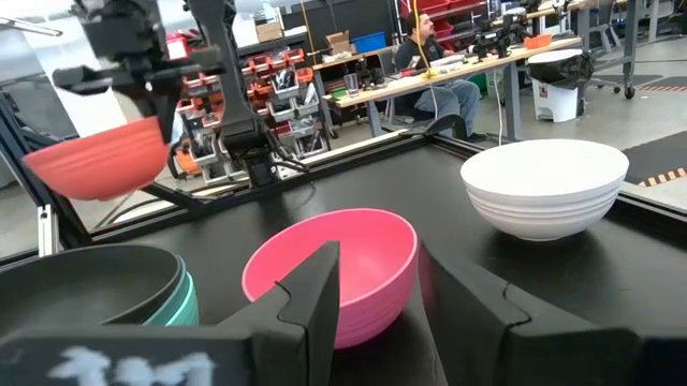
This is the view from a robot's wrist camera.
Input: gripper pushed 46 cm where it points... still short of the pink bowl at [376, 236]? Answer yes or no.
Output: no
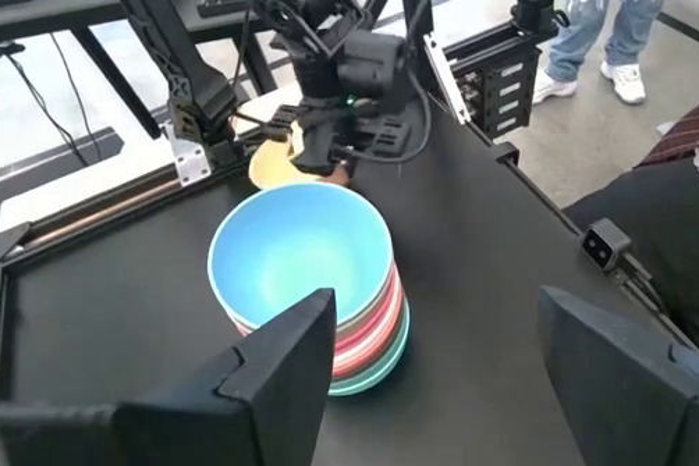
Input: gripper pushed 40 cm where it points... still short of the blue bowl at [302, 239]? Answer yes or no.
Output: no
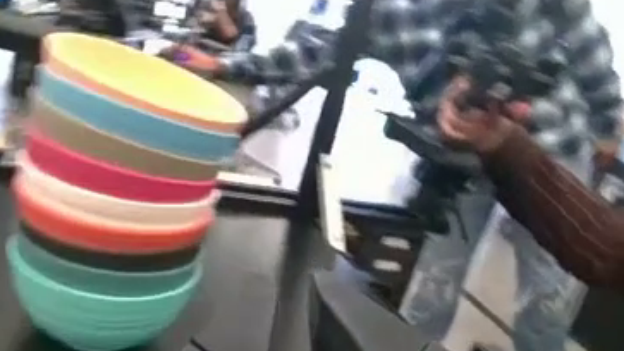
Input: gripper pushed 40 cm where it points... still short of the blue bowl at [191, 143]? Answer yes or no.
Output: no
